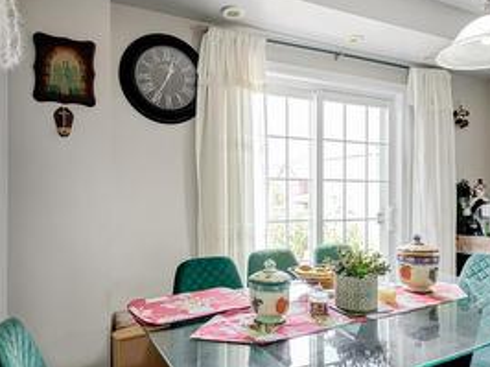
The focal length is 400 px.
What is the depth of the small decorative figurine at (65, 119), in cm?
202.5
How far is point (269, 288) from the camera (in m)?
1.441
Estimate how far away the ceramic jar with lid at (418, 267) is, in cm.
190.6
